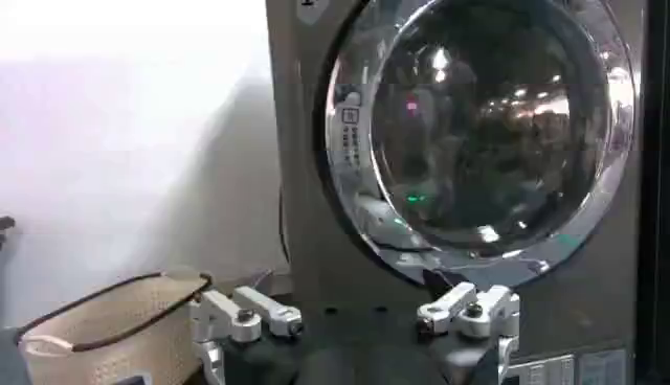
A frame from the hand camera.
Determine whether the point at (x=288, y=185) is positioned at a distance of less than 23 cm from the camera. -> no
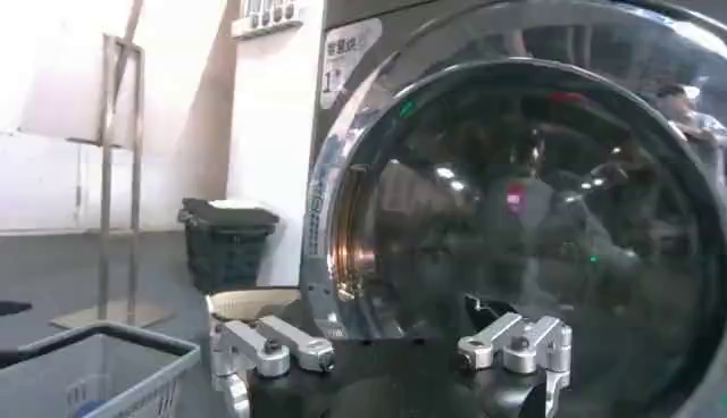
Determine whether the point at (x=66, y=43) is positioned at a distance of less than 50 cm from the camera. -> no
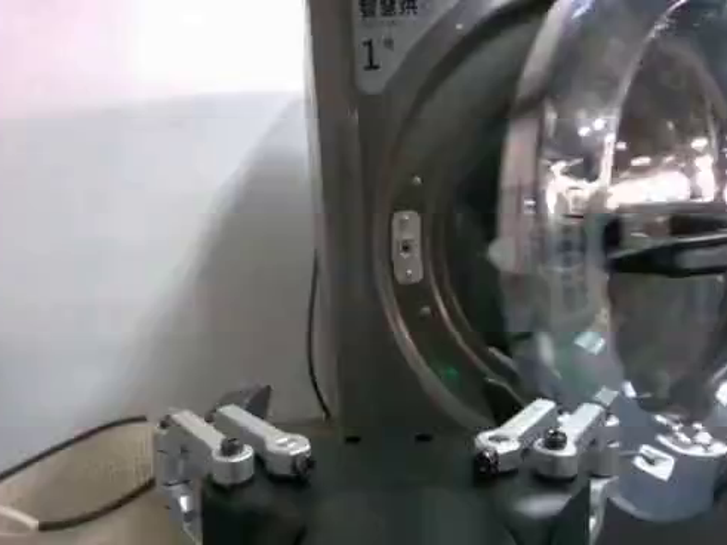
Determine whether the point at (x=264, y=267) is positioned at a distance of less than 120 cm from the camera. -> no
